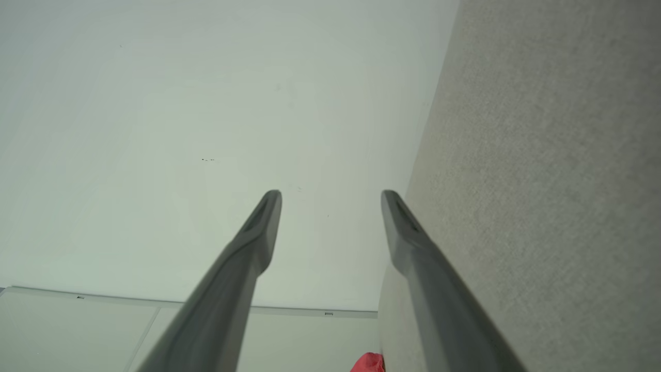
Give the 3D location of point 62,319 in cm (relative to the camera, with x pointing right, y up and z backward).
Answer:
(-106.3, -54.6, -92.8)

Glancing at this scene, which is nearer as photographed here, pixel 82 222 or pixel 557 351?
pixel 557 351

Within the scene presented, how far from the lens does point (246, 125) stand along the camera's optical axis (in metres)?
0.641

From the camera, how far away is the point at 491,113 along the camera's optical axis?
0.215 m

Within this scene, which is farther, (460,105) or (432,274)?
(460,105)

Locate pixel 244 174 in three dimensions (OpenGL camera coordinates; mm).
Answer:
(-248, 24, -732)

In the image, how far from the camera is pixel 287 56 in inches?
21.18

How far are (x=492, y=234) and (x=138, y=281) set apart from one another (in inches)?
54.98

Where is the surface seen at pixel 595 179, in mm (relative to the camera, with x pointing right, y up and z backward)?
(143, 2, -127)

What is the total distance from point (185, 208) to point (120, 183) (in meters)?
0.204

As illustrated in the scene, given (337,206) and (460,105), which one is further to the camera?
(337,206)

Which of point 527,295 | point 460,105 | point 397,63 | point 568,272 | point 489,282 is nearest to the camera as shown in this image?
point 568,272

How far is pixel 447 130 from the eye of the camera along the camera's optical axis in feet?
1.000

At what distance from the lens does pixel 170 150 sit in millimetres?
692

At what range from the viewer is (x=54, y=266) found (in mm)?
1073

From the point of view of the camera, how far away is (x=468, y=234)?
24.5 cm

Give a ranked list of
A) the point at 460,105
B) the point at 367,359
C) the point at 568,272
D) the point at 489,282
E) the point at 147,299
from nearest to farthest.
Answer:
the point at 568,272 < the point at 489,282 < the point at 460,105 < the point at 367,359 < the point at 147,299

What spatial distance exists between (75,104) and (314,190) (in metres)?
0.668

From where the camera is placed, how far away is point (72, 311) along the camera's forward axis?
97.4cm

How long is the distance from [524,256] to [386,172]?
535 millimetres

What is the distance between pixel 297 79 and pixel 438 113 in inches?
13.55

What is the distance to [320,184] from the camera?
73.8cm

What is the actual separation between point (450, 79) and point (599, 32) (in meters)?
0.187
